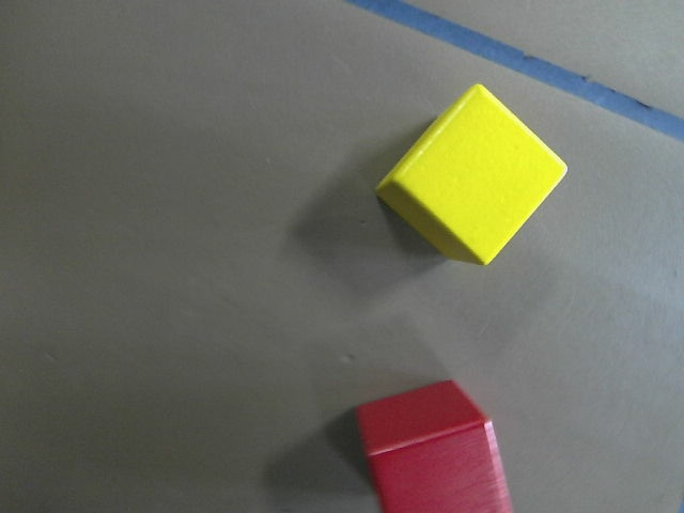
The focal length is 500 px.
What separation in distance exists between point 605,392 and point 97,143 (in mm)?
268

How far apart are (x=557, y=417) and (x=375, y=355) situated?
9.6 centimetres

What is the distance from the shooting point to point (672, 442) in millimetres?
251

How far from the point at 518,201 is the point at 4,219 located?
0.713 feet

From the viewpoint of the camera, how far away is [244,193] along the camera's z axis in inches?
8.91

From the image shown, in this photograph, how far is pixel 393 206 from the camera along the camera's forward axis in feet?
0.740

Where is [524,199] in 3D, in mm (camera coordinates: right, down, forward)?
(68, -22, 185)

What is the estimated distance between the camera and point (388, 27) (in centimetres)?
22.6

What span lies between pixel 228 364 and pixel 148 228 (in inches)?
2.85

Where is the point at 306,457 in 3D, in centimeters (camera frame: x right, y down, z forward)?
(-1.7, 9.5, 23.8)

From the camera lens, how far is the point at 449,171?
0.602ft

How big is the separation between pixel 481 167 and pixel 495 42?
84 mm

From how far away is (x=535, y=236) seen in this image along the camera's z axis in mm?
239

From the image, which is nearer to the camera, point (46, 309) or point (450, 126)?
point (450, 126)

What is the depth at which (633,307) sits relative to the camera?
0.245 m

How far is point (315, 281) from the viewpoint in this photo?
0.232 meters

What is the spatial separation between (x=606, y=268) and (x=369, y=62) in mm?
151

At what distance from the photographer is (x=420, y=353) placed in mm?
238

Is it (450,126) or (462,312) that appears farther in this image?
(462,312)

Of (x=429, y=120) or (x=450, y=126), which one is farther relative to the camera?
(x=429, y=120)

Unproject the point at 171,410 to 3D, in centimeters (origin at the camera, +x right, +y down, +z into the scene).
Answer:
(-7.9, 7.0, 23.1)
